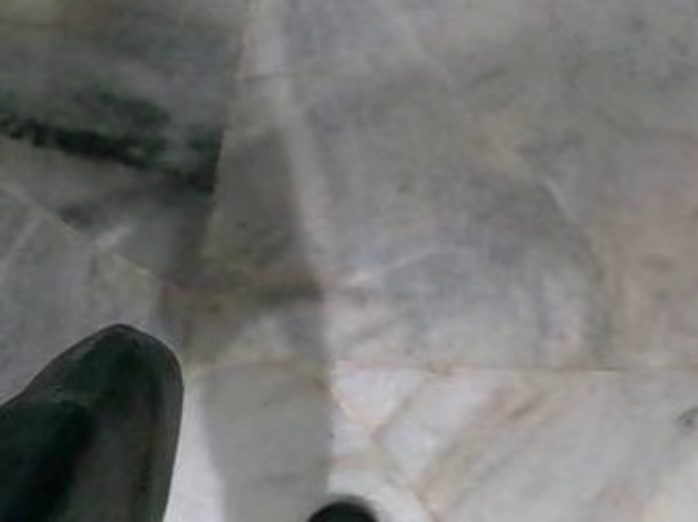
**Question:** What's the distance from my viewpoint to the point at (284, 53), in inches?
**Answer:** 26.4 inches

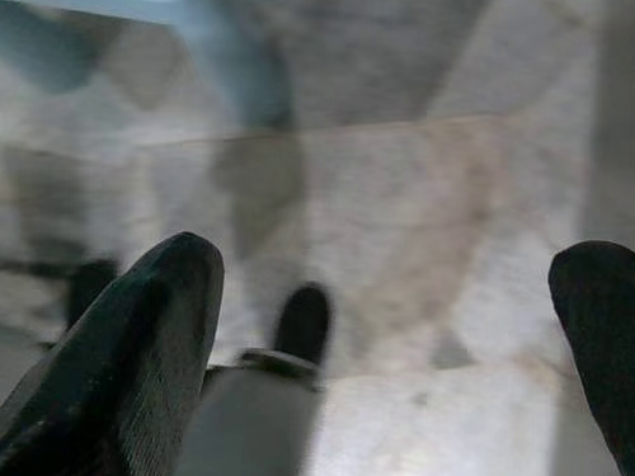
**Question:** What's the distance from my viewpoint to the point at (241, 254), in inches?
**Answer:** 26.1 inches

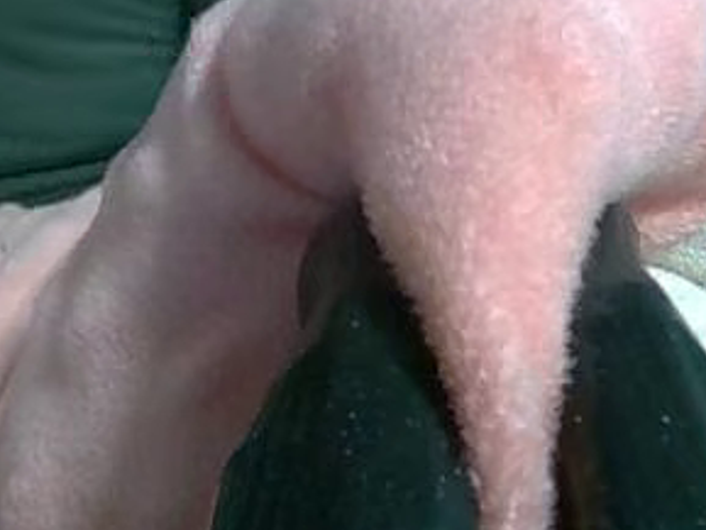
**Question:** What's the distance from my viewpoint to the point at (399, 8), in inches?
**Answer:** 3.2 inches

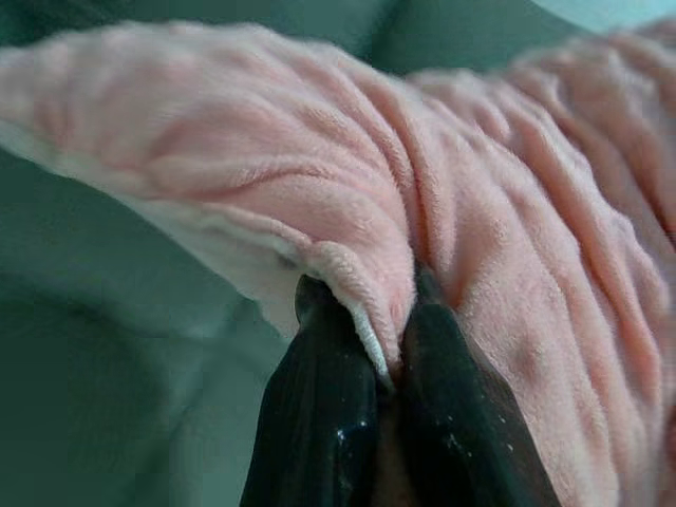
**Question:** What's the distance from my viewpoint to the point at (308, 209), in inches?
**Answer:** 3.3 inches

